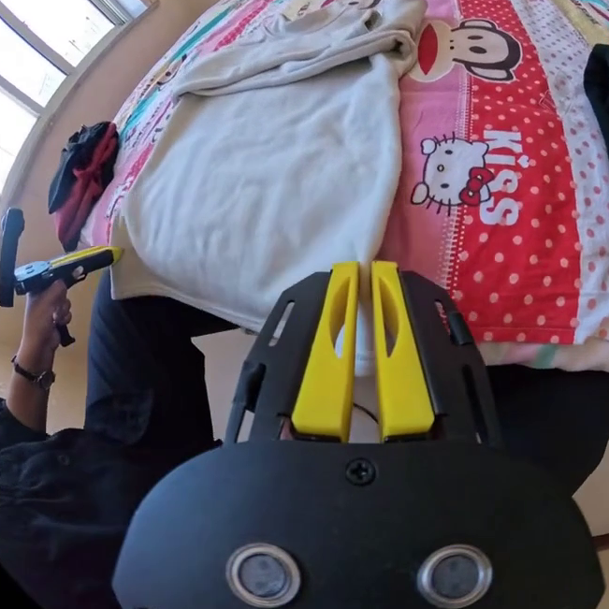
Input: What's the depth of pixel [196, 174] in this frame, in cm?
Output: 37.1 centimeters
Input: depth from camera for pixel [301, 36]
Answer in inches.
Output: 14.6 inches
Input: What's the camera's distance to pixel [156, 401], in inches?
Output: 16.9 inches
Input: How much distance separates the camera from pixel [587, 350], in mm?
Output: 147 millimeters
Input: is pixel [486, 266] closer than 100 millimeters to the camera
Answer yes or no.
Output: no
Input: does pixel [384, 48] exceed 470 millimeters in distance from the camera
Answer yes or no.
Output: no
